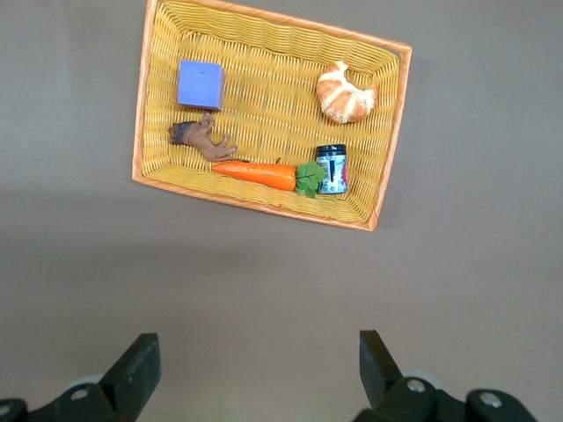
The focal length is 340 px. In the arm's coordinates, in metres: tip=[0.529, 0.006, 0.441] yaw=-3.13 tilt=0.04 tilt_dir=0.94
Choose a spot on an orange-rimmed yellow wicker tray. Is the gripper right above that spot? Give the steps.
Orange-rimmed yellow wicker tray: pixel (386, 140)
Going straight down, the gripper lands at: (280, 214)
Gap right in the image ≈ 0.169 m
Gap up in the image ≈ 0.113 m
Image right, in the arm's axes = (cos(yaw), sin(yaw)) = (cos(-3.13), sin(-3.13)) = (-1.000, -0.012)
Image up, in the arm's axes = (-sin(yaw), cos(yaw)) = (0.012, -1.000)
Move = gap right × image right + gap up × image up = 0.169 × (-1.000, -0.012) + 0.113 × (0.012, -1.000) = (-0.168, -0.115) m
New position = tip + move = (0.529, 0.006) + (-0.168, -0.115) = (0.361, -0.109) m
Distance to move = √((-0.168)² + (-0.115)²) = 0.204 m
Lined up (within 0.02 m)? 0.204 ≥ 0.02, so no
